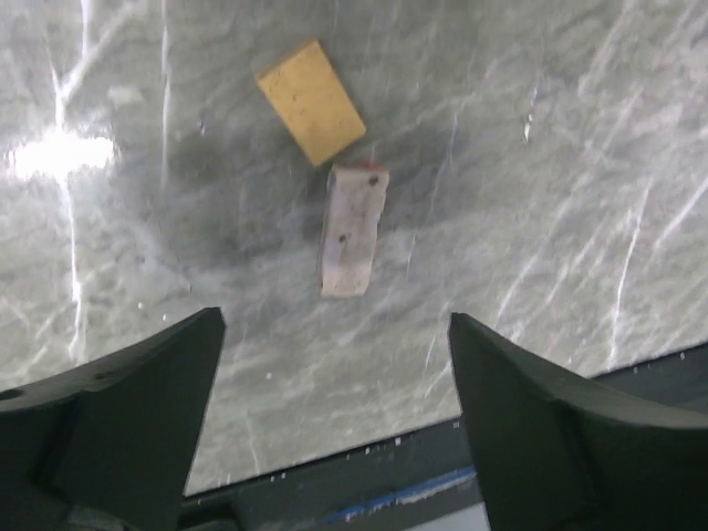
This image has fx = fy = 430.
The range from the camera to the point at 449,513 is 0.349 meters.
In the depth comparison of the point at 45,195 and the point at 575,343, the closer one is the point at 45,195.
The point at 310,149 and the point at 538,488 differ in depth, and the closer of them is the point at 538,488.
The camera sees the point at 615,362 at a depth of 0.298 meters.
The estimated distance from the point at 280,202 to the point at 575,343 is 0.213 meters.
